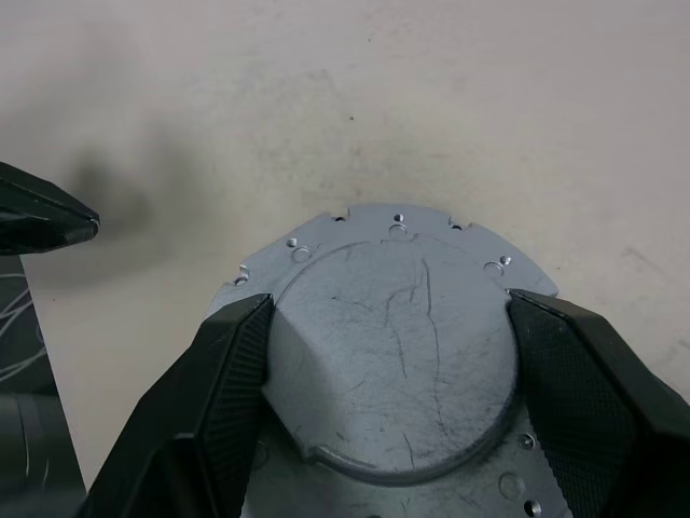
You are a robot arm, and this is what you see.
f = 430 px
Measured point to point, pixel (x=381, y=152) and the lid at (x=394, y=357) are 123 mm apart.
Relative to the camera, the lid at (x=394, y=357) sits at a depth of 89 mm.
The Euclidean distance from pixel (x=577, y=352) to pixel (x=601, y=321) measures 10 mm.
